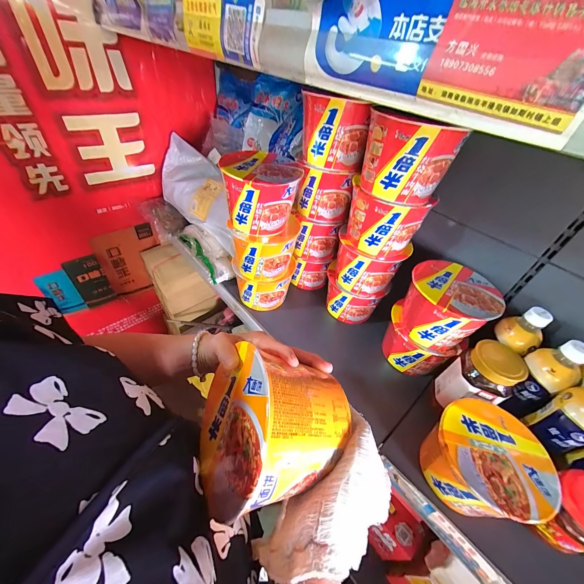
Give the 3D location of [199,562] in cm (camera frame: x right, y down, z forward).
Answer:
(-6.0, 17.5, 16.8)

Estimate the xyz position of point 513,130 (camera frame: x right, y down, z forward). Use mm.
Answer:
(127, -93, 150)

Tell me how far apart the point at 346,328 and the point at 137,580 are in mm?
540

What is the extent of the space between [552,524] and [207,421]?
0.461 metres

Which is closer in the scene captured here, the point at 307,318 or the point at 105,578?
the point at 105,578

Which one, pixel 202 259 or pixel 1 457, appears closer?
pixel 1 457

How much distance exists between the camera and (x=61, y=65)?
1.717ft

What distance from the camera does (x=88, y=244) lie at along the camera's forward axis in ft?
2.575

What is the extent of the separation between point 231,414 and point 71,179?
774 millimetres

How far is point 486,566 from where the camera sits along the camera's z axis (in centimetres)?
34.6

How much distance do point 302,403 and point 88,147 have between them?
83.3 centimetres

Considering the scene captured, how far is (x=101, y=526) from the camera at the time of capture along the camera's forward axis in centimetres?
14.3

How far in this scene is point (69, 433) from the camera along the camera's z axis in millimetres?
159

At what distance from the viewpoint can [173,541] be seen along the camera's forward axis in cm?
16.3

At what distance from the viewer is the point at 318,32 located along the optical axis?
0.690ft

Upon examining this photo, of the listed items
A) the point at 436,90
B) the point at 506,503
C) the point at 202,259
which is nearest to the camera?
the point at 436,90

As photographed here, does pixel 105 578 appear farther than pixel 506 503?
No

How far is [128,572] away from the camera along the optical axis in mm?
139

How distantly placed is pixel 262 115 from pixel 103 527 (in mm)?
807

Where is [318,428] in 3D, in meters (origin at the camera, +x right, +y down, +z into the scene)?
(0.023, 0.116, 0.223)

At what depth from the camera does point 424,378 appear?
0.536 meters

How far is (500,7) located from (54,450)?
342 millimetres

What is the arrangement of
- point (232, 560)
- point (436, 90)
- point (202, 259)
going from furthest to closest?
point (202, 259) → point (232, 560) → point (436, 90)
